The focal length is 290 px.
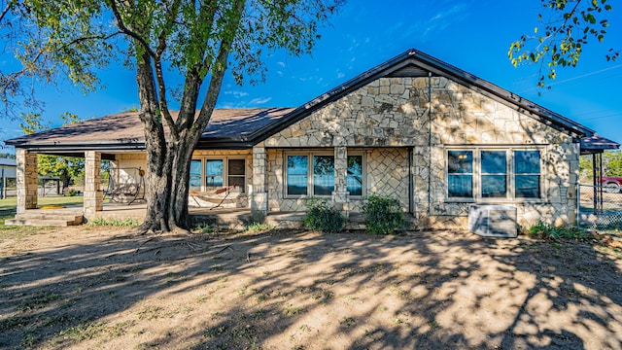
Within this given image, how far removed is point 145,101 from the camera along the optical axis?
317 inches

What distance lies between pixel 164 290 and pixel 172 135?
517 cm

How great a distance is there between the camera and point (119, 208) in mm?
11117

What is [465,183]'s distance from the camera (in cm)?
873

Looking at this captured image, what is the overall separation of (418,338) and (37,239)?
31.0 feet

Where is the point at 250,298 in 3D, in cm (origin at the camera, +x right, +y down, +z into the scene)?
(-82, 167, 396)

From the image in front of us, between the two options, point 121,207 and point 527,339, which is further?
point 121,207

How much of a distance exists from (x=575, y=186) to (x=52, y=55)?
14.4 m

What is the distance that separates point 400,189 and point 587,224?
5.01 metres

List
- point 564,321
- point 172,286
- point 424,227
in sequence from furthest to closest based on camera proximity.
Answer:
1. point 424,227
2. point 172,286
3. point 564,321

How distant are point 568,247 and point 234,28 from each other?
917 centimetres

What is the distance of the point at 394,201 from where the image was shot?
845 centimetres

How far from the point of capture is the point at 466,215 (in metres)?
8.48

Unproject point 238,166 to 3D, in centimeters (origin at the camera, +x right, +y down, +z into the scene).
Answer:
(-300, -34, 1214)

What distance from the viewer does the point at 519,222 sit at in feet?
27.2

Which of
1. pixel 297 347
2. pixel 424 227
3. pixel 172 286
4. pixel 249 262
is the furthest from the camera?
pixel 424 227

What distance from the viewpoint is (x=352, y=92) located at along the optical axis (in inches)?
350

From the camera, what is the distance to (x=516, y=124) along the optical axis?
27.4ft

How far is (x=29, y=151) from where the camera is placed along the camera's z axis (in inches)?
406

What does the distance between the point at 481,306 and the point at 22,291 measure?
6358 millimetres

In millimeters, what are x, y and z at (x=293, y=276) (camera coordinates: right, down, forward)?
(-281, 1677, 4840)

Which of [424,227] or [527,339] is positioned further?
[424,227]
